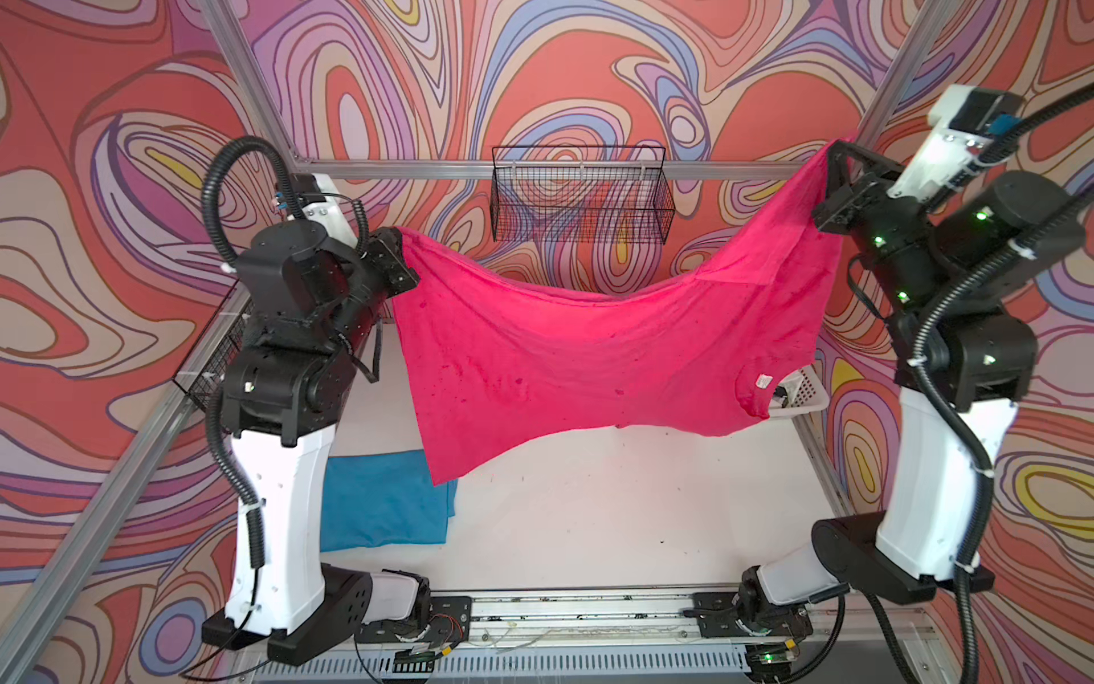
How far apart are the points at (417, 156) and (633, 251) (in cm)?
57.8
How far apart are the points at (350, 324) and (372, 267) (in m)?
0.09
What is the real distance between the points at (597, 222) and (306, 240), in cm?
82.5
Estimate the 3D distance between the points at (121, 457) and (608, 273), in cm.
102.8
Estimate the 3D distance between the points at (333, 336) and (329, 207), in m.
0.15
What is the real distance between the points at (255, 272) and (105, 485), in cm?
45.0
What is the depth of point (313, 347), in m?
0.37
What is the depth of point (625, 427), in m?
0.99
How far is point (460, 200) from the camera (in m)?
1.01
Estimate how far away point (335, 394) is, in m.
0.36
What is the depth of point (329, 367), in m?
0.35
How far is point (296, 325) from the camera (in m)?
0.35
